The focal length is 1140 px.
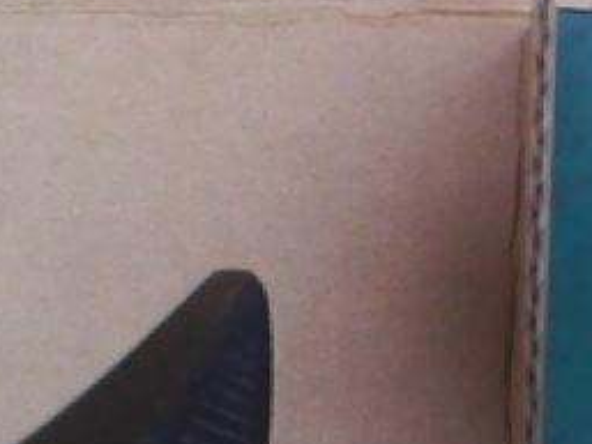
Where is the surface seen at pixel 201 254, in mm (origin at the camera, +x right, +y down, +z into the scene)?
(-16, 5, 201)

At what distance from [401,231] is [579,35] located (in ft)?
0.143

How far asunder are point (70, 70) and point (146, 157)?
21 mm

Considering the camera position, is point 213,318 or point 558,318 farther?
point 558,318

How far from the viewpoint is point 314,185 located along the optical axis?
194 mm

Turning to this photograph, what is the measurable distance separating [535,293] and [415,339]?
22 mm

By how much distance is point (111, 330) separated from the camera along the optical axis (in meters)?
0.208

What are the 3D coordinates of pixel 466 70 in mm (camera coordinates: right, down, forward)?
(28, -24, 183)

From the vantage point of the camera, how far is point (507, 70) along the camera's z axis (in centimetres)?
18.1

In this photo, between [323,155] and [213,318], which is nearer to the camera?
[213,318]

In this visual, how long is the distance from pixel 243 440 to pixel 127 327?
0.095m

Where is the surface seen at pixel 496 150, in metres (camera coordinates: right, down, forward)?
(0.032, -0.011, 0.183)

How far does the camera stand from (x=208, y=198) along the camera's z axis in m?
0.200

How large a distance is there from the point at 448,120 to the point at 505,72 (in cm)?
1.2

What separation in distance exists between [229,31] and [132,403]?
4.38 inches

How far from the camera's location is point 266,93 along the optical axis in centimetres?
19.5

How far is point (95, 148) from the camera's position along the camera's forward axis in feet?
0.678

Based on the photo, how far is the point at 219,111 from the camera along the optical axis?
0.198 m

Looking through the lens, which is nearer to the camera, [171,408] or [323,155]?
[171,408]

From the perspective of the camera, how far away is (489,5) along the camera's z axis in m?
0.181

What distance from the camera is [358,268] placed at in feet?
0.632
